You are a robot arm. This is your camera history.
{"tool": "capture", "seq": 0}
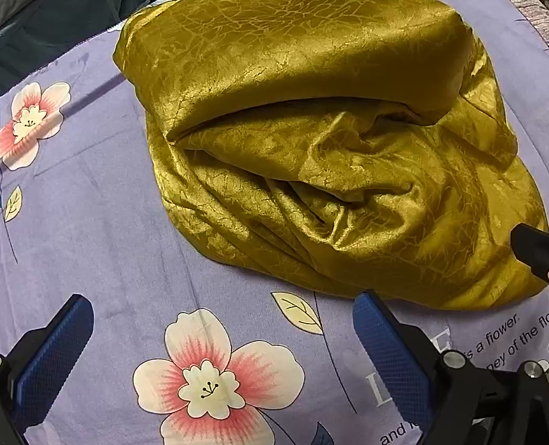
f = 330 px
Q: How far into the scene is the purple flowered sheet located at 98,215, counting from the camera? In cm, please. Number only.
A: 33.7
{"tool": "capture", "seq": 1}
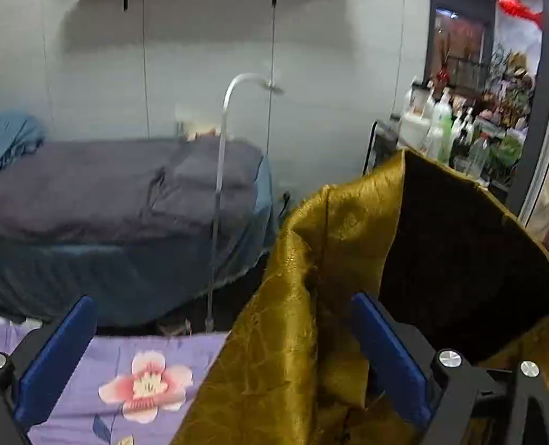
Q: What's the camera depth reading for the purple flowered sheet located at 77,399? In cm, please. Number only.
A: 42.2
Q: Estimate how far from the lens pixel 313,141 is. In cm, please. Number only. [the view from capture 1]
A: 151.9
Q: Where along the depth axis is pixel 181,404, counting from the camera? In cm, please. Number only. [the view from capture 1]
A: 47.0
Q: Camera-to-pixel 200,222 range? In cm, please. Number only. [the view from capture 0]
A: 29.3
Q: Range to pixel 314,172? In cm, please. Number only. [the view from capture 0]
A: 17.9
